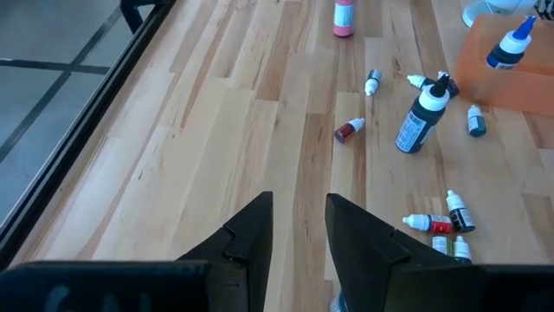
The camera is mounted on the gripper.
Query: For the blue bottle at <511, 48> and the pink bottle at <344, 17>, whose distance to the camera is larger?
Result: The pink bottle.
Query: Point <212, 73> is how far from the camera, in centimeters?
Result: About 47.7 centimeters.
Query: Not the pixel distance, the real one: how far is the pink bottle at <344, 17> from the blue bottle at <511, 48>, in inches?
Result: About 9.8 inches.
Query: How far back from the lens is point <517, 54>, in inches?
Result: About 13.4 inches.
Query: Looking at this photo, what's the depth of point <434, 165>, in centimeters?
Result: About 35.7 centimeters.
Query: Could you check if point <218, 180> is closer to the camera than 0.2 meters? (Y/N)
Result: N.
